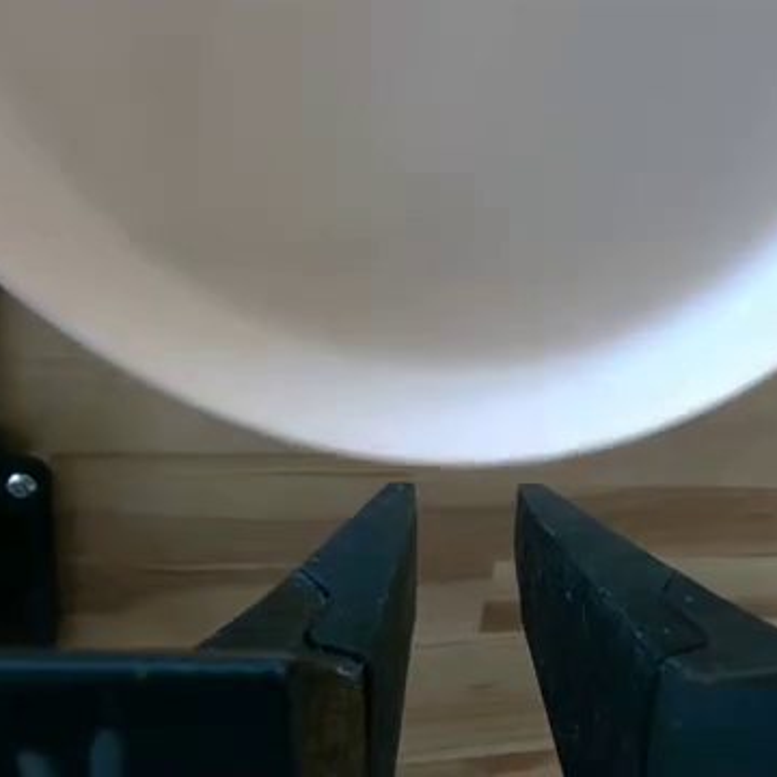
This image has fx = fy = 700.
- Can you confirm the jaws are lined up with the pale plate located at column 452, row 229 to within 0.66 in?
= No
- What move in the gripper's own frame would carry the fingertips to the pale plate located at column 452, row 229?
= Left 0.1 in; up 1.6 in; forward 1.2 in
